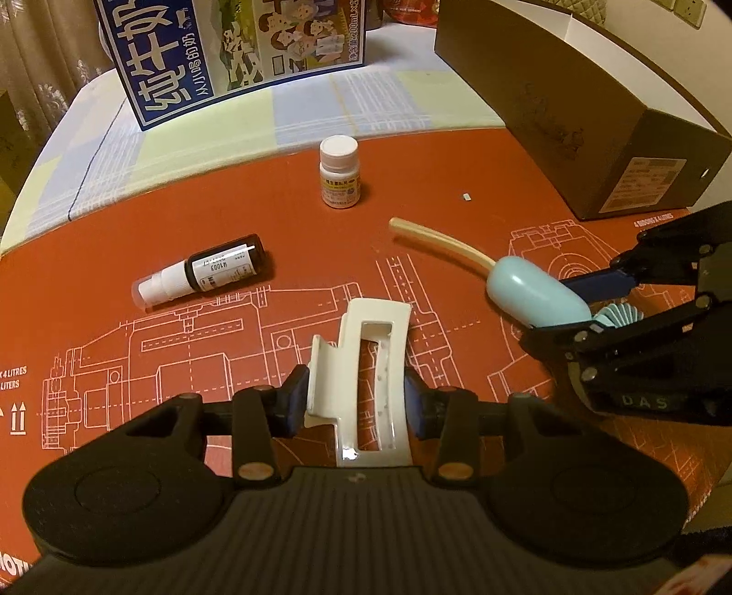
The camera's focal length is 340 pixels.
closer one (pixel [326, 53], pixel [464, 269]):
pixel [464, 269]
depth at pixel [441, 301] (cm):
19.7
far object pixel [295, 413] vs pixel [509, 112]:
pixel [509, 112]
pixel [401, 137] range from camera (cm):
27.8
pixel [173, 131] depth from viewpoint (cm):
29.2
